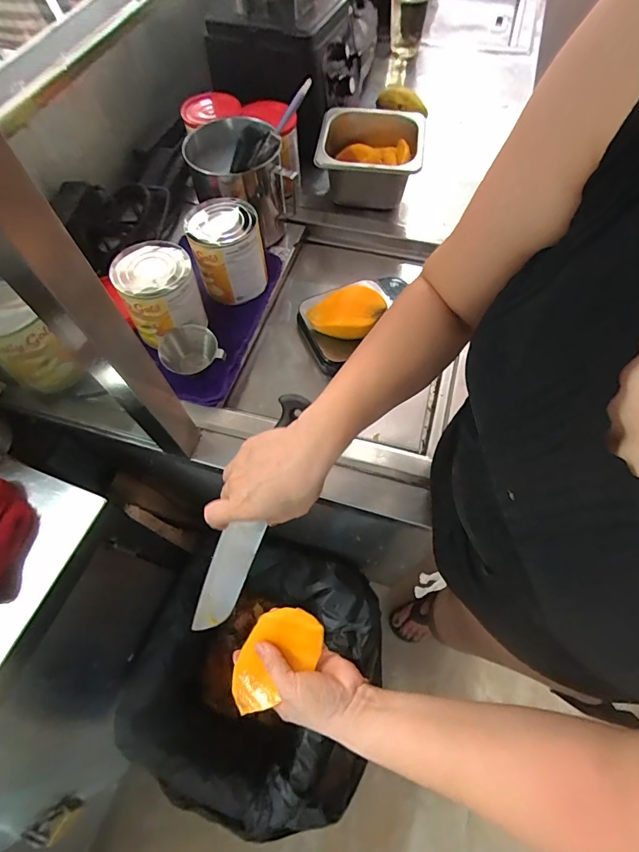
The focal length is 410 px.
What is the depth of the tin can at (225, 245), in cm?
60.7
